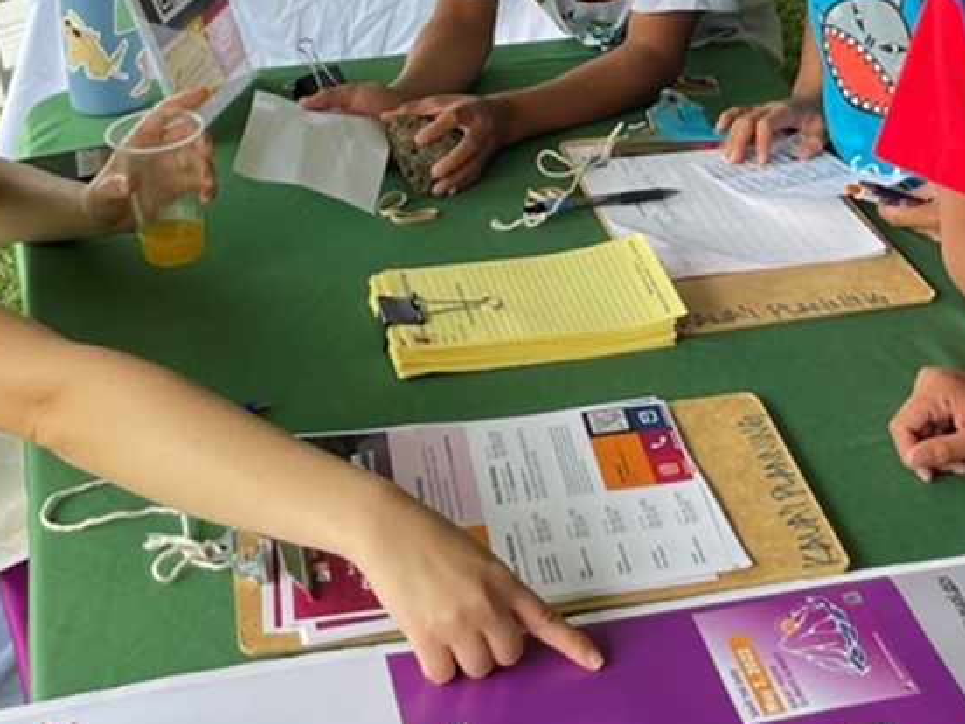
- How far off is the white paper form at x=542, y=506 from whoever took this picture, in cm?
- Close to 128.5cm.
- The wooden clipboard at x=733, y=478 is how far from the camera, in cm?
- About 132.5cm from the camera.
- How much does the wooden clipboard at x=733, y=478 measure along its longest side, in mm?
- Approximately 322mm.
